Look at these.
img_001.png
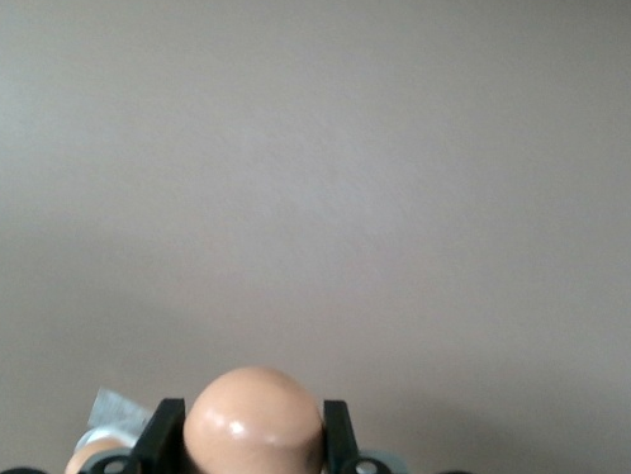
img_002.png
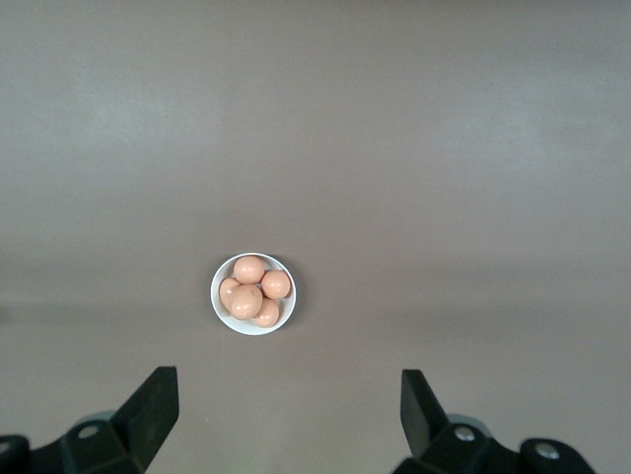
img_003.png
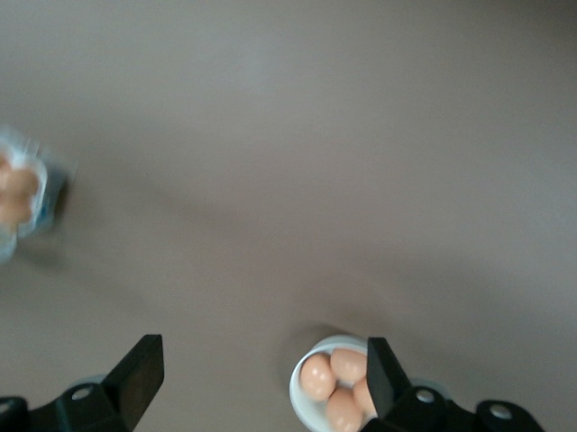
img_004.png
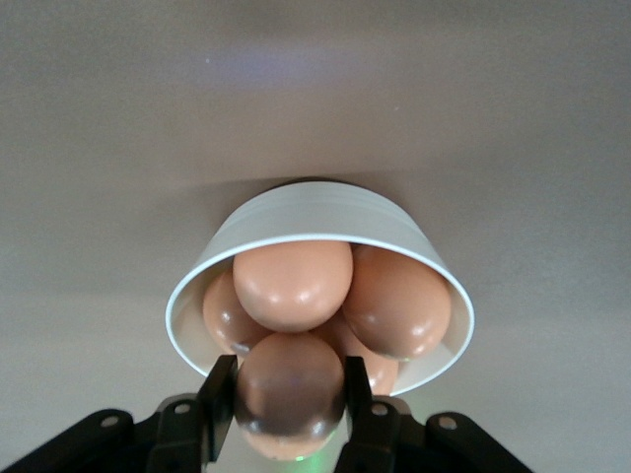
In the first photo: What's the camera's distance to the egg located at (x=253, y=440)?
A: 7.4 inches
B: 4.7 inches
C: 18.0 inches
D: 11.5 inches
B: 4.7 inches

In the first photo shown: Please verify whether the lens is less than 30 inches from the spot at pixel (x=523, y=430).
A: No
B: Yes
B: Yes

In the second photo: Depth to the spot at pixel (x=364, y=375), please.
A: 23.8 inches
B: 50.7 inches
A: 23.8 inches

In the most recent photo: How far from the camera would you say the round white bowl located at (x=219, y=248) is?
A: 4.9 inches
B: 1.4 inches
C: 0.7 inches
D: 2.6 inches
A: 4.9 inches

